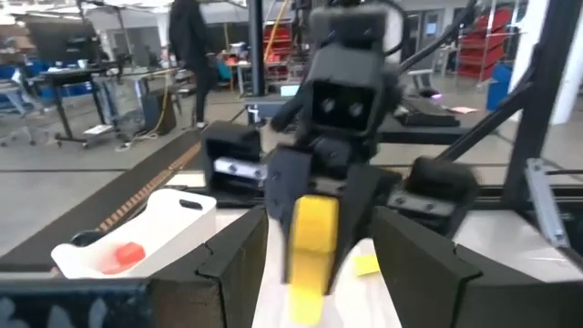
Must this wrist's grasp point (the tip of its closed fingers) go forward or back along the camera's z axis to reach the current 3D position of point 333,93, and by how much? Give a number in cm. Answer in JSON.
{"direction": "forward", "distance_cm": 8.0}

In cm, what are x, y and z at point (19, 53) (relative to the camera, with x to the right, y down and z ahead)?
(-354.5, -146.6, 377.6)

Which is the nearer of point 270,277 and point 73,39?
point 270,277

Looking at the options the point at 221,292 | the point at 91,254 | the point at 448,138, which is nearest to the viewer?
the point at 221,292

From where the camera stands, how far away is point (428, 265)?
7.0 centimetres

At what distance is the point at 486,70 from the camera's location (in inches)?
167.40

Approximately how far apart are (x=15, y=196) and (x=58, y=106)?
1.725 m

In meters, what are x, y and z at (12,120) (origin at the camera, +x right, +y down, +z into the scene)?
(-4.252, -0.696, 4.406)

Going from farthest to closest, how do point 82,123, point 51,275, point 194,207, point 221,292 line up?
1. point 82,123
2. point 51,275
3. point 194,207
4. point 221,292

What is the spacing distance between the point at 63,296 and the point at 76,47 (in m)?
4.735

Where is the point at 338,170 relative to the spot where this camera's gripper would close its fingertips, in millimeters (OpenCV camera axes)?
(21, -16, 98)

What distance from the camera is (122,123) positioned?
4.457m

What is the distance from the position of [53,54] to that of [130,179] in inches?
76.96

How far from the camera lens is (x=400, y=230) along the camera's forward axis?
8.4 cm

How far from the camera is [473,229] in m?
0.508

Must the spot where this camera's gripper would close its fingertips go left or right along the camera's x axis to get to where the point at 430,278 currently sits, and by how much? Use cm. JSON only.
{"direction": "right", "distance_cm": 2.2}

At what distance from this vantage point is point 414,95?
1.121 meters

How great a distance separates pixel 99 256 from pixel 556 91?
2.449 ft

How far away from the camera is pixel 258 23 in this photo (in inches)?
36.93

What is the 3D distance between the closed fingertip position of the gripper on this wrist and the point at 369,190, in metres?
0.078

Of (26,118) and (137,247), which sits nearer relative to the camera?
(137,247)

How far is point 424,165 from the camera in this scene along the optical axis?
19.7 cm

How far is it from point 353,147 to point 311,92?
4.8 centimetres

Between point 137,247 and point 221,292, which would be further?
point 137,247

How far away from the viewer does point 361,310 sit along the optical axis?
368 mm

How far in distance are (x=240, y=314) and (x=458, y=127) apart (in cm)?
91.5

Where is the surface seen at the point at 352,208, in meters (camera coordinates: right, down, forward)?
(0.034, 0.024, 0.174)
